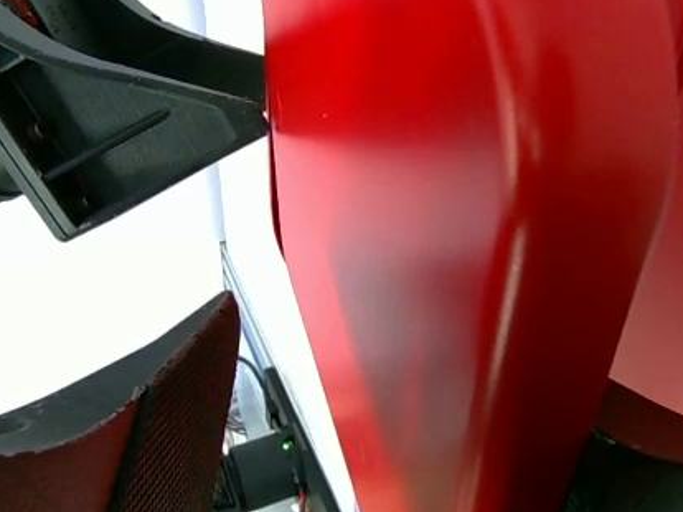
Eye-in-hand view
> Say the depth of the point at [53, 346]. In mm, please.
roughly 846 millimetres
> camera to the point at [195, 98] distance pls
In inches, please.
roughly 8.9 inches
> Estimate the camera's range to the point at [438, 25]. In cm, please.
roughly 6.9 centimetres
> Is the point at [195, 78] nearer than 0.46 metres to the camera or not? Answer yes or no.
yes
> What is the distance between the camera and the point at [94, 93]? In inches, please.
roughly 9.0 inches
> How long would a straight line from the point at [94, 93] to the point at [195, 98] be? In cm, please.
roughly 3.6 centimetres
